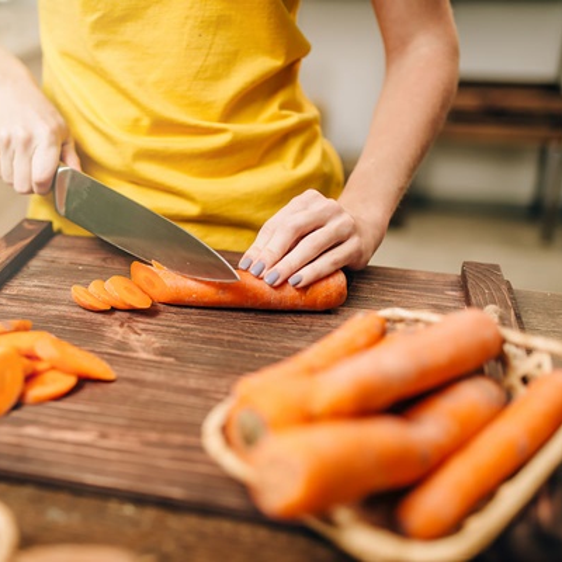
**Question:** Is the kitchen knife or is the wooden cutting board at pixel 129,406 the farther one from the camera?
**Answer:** kitchen knife

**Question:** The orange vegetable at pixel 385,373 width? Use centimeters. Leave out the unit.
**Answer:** 3.7

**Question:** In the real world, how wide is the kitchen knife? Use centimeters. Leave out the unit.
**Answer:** 4.2

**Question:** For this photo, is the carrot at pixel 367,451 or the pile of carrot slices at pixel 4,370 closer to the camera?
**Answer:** carrot

